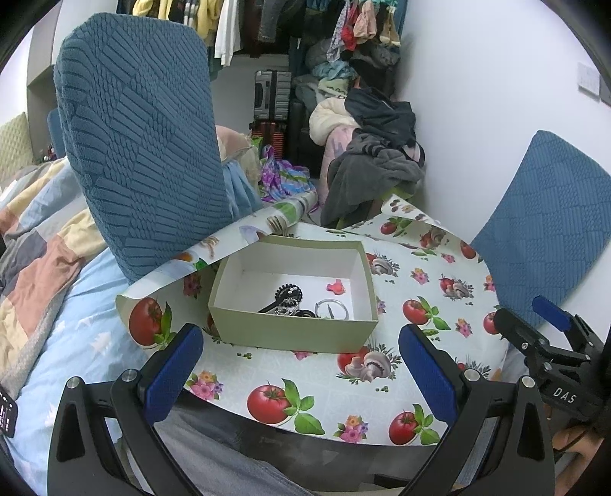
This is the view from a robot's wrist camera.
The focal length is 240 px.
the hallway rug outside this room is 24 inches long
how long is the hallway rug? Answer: 24 inches
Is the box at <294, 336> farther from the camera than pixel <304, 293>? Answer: no
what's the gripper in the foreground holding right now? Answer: nothing, it's empty
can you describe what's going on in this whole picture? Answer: it's a bedroom-like space with a small open box of little items sitting on a white sheet printed with tomatoes, mushrooms and flowers. there's a bed with patchwork-style bedding on the left, and a messy pile of clothes and a suitcase in the back under some hanging clothes. black gripper jaws with blue pads show at the bottom, and blue textured chair covers are on both sides.
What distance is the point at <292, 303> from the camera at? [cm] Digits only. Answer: 45.1
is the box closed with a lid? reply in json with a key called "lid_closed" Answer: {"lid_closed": false}
